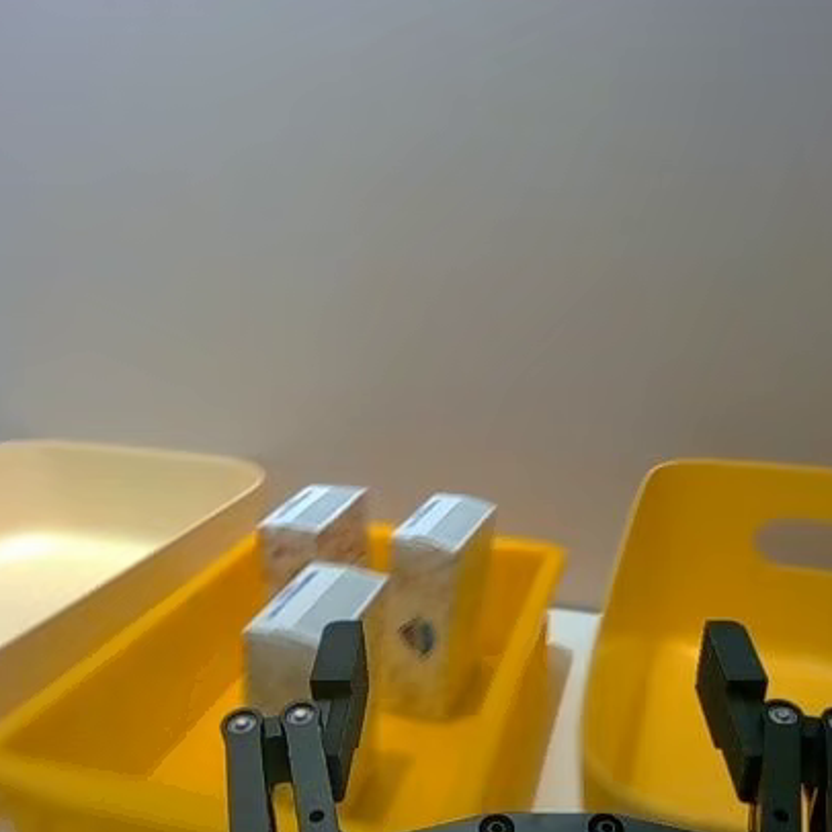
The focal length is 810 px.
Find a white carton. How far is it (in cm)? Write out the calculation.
Location: (443, 542)
Edges: (422, 715), (447, 495)
Size in the image = sqrt((447 - 422)^2 + (715 - 495)^2) = 221 px
Physical size: about 11.1 cm
Depth = focal length * physical size / size in the image = 810 * 11.1 / 221 = 40.7 cm
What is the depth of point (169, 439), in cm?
58.1
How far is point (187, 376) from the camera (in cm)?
55.9
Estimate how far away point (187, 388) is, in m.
0.562
